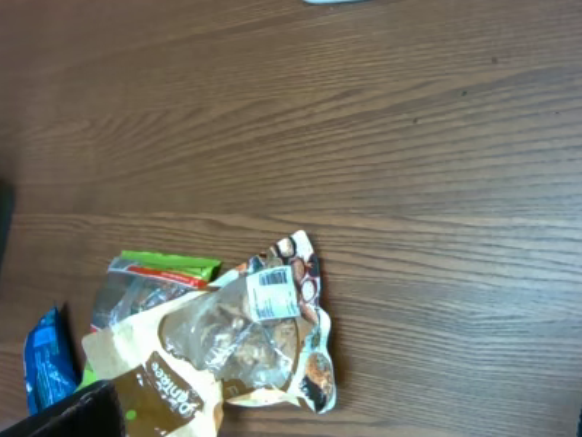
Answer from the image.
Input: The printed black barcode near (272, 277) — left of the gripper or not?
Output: Yes
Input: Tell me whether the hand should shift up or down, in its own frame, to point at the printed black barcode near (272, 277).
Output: Down
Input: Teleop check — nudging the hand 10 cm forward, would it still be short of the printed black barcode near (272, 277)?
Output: Yes
